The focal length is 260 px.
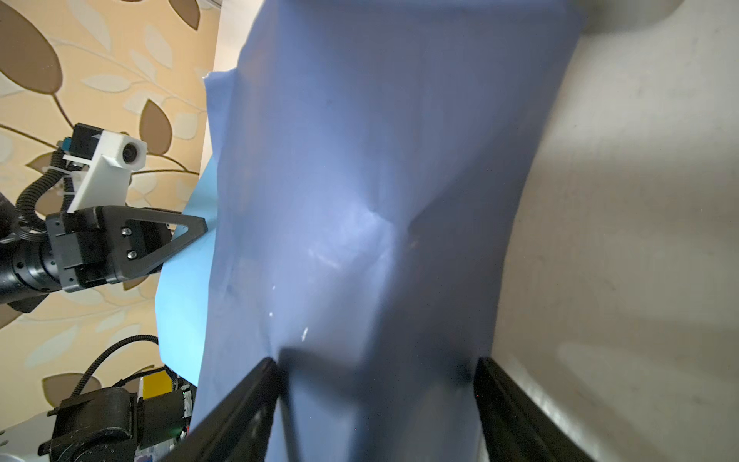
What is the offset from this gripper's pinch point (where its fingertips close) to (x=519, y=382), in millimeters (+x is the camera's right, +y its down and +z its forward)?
(57, 7, 8)

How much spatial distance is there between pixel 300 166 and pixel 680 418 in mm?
129

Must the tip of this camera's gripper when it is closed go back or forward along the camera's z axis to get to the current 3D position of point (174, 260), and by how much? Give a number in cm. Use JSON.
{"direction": "forward", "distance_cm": 16.7}

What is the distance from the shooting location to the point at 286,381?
99 mm

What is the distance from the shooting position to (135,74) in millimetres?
567

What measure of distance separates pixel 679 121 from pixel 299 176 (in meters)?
0.111

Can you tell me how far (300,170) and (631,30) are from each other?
112 mm

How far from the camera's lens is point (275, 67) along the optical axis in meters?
0.078

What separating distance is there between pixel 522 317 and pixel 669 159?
6.5 cm

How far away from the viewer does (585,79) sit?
0.087 metres

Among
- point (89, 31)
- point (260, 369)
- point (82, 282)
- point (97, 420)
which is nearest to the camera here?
point (260, 369)

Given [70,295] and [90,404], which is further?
[70,295]

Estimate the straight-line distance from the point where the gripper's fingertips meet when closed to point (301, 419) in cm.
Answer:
3.2

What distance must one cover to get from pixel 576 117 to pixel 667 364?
3.00 inches

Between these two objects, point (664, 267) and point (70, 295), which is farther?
point (70, 295)

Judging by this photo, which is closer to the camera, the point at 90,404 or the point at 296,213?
the point at 296,213

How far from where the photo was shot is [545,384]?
0.318 ft

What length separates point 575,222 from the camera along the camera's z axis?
9.2 centimetres

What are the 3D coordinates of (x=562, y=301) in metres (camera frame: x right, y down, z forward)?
(0.069, 0.026, 0.095)

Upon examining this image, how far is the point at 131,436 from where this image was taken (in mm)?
357

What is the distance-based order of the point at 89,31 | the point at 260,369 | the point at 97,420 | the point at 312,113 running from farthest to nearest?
1. the point at 89,31
2. the point at 97,420
3. the point at 260,369
4. the point at 312,113

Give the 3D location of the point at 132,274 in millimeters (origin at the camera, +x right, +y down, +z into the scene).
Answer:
(-234, 43, 250)

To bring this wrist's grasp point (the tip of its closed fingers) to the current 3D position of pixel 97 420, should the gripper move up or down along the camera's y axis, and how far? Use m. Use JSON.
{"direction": "down", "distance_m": 0.186}

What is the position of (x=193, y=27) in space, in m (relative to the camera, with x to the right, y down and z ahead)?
(-0.435, -0.445, 0.620)

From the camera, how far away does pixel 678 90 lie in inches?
2.96

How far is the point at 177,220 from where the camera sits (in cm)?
26.0

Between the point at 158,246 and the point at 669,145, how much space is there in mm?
363
